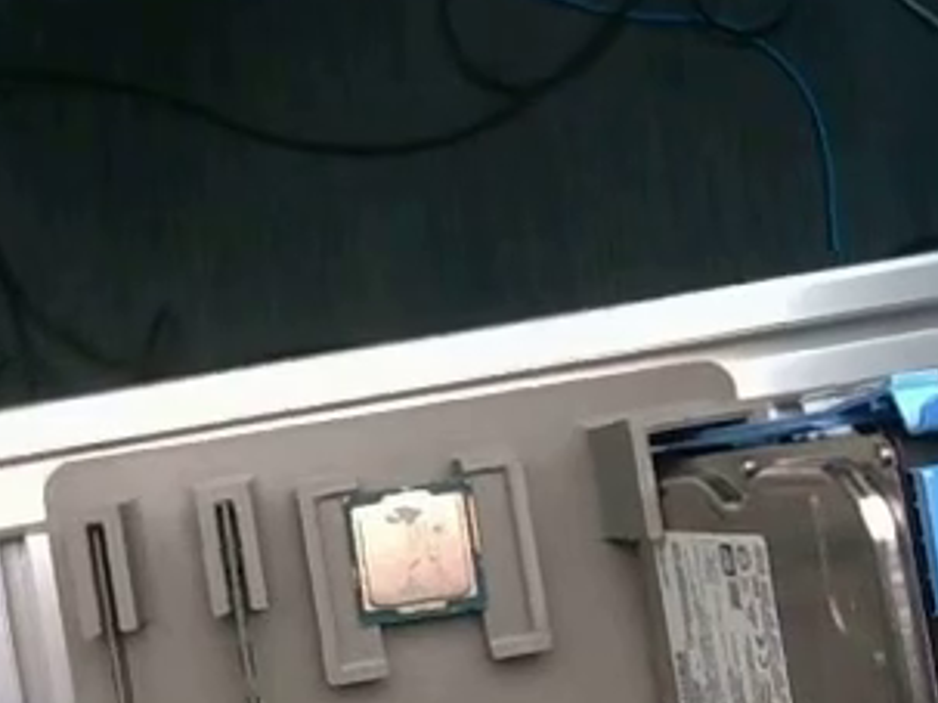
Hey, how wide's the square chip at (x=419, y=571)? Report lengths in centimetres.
About 3 cm across.
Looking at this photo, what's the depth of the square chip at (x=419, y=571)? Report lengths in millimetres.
348 mm from the camera.
